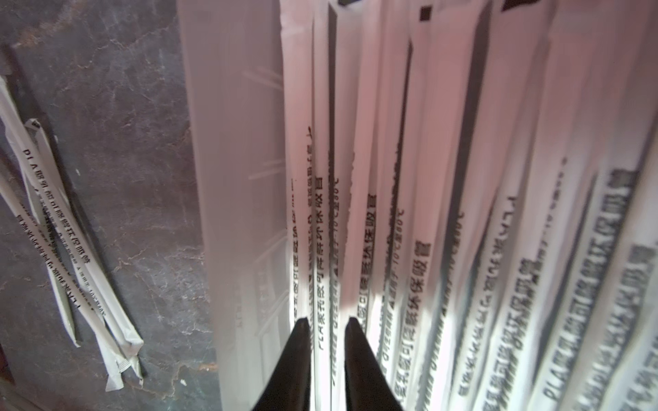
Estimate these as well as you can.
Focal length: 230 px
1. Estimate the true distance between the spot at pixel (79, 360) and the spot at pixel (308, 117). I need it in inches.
About 13.9 in
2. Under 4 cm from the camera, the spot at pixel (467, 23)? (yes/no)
No
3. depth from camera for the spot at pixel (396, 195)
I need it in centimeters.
About 10.1 cm
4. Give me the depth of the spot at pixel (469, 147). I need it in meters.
About 0.088 m
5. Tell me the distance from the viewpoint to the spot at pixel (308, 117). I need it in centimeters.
About 11.2 cm
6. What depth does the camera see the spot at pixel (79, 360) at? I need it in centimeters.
About 24.9 cm
